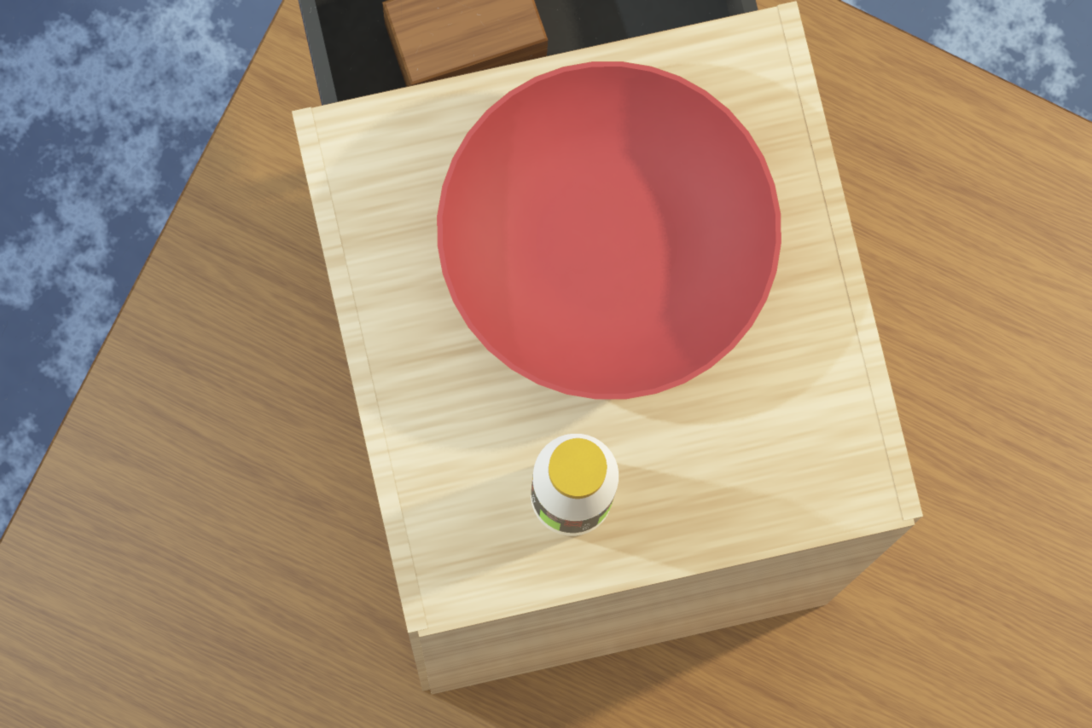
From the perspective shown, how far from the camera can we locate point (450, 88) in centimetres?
198.9

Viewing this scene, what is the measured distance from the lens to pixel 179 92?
312.3 centimetres

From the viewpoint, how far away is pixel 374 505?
2.457 m

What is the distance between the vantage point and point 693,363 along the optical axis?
1.935m

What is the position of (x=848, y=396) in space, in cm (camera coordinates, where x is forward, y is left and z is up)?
(196.6, -16.6, -1.8)

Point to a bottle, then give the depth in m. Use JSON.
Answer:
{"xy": [573, 484], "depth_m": 1.831}

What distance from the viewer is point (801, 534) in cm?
195.4

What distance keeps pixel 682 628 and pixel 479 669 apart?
146 millimetres

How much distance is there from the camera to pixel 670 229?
1.974 m

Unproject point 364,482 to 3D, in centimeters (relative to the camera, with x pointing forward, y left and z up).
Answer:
(245.9, 12.4, -8.1)

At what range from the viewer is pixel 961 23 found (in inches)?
123.83

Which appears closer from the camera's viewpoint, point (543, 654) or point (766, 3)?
point (543, 654)

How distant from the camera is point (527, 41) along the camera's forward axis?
80.20 inches

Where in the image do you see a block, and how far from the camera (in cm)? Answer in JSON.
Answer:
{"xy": [461, 36], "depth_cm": 203.7}

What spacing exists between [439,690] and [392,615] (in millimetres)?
67

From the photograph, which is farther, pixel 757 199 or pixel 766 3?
pixel 766 3

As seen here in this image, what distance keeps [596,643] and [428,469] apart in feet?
1.270

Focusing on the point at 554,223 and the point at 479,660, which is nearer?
the point at 554,223
